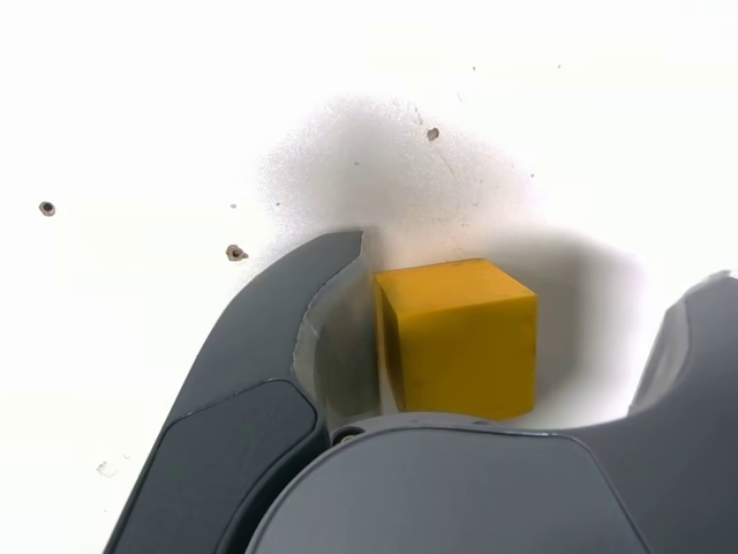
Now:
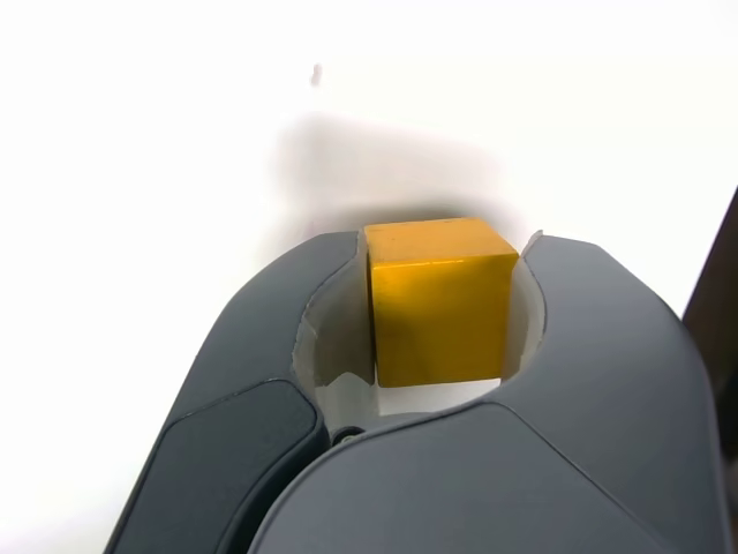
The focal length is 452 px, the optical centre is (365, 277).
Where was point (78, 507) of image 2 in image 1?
out of view
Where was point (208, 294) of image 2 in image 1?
[77, 490]
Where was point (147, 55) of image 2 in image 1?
[24, 230]
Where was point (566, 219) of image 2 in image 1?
hidden
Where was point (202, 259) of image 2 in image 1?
[74, 452]
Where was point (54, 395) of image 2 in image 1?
out of view
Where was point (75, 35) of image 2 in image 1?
out of view
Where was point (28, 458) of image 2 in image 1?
out of view
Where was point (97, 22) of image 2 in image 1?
out of view
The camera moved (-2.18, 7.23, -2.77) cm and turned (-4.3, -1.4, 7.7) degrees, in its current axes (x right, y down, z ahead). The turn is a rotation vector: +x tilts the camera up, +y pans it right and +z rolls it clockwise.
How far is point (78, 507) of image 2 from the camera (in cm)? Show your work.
In image 1: out of view, so can't triangulate
Estimated depth ≈ 23.1 cm
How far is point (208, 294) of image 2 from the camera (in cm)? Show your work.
In image 1: (77, 490)
Lens distortion: small
With the camera's turn undone = (77, 490) rotated by (4.3, 1.4, -7.7) degrees = (129, 481)
Disparity in y = 481 - 294 = 187 px
Pixels from centre = 481 - 277 = 204 px
Depth = (focal length × move down - pixels from centre × move ahead) / disparity = (452 × 7.23 - 204 × (-2.77)) / 187 = (3267.96 - (-565.08)) / 187 = 3833.04 / 187 = 20.5 cm
